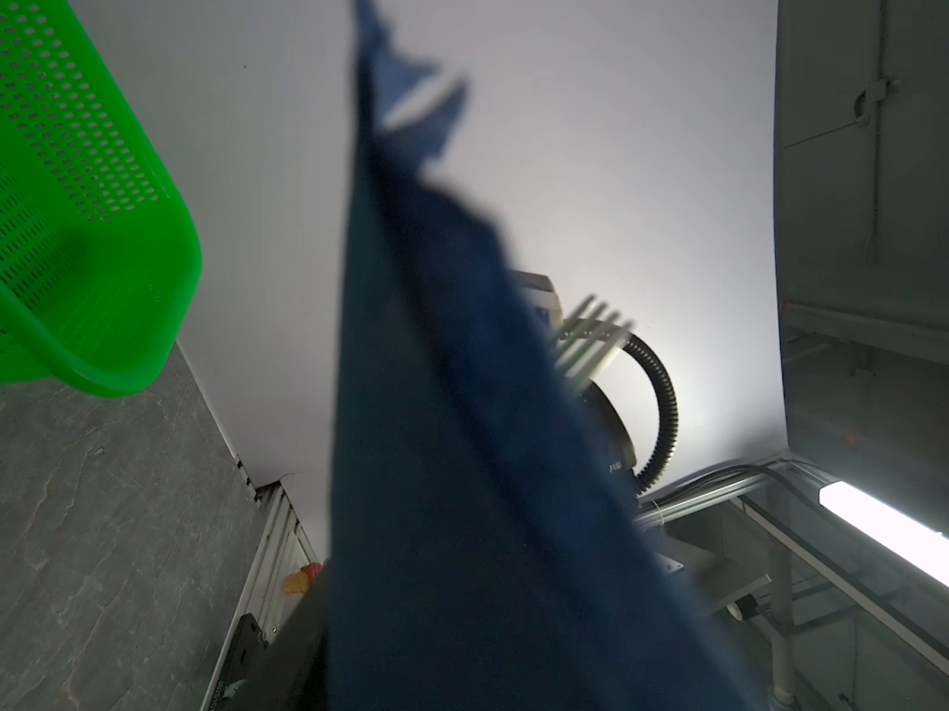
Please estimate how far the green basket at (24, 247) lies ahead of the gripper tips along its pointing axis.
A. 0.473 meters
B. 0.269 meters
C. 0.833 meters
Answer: B.
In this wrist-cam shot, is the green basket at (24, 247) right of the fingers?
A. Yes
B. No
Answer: B.
